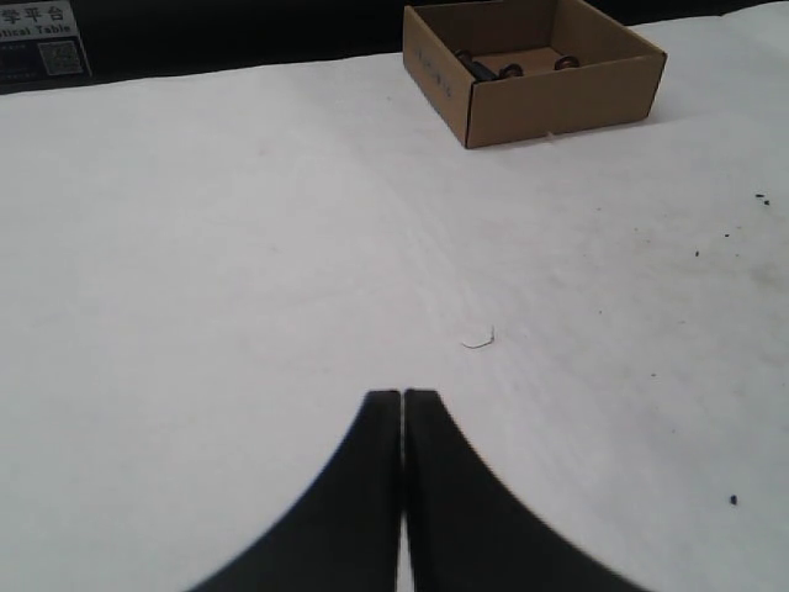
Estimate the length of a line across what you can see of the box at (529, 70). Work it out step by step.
True size ≈ 18.6 cm
Edges: (414, 78), (664, 61)
Size in the image = √((664 − 414)² + (78 − 61)²) = 251 px
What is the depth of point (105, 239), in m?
0.354
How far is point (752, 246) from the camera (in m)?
0.351
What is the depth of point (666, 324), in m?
0.304
